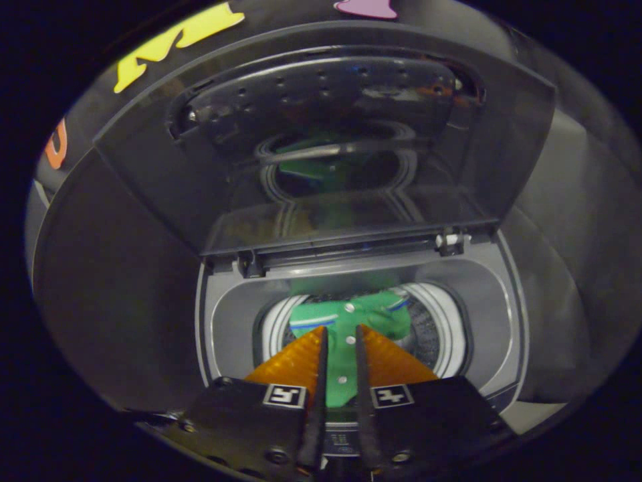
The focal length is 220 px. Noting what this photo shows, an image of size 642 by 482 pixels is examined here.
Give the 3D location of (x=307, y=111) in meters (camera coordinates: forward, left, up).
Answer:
(0.105, 0.010, 0.087)

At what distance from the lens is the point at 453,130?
108mm

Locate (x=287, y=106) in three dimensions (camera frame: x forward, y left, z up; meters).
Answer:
(0.099, 0.022, 0.088)

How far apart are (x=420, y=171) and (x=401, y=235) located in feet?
0.27

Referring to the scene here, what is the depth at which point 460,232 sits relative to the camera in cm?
19.5

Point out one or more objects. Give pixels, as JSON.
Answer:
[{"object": "washer", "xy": [501, 314]}, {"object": "drum", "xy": [441, 335]}, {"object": "garment", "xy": [350, 321]}]

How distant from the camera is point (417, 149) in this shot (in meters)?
0.13

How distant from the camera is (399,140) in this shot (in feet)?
0.40

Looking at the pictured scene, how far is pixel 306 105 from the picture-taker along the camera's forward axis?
101mm

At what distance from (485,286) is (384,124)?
205mm

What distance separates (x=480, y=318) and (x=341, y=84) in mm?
271

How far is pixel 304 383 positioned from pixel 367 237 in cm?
16.2

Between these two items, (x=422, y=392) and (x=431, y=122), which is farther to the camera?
(x=431, y=122)

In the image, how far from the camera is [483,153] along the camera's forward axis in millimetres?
120

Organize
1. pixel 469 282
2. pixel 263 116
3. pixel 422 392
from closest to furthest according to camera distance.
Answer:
pixel 422 392
pixel 263 116
pixel 469 282

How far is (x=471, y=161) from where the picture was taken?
128mm

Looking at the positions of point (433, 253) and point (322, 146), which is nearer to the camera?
point (322, 146)

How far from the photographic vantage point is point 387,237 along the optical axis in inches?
8.02
